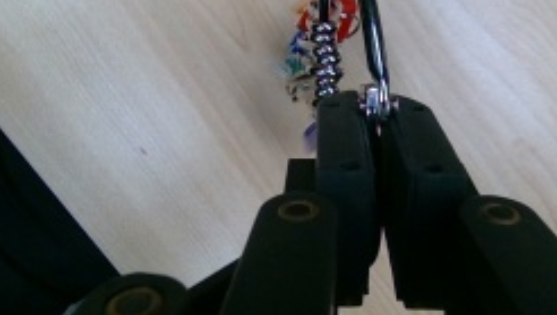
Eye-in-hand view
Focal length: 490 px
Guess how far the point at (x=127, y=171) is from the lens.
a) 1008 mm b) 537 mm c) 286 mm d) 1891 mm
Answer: c
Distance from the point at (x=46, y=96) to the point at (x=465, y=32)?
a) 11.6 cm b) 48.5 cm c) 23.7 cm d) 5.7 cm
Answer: c
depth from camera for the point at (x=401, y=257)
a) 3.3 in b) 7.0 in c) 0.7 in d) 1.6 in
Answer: a
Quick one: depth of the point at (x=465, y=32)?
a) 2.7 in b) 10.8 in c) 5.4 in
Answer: b
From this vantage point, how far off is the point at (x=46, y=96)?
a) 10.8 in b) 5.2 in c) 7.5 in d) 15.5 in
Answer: a
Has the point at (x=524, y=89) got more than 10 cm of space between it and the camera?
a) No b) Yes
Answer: b
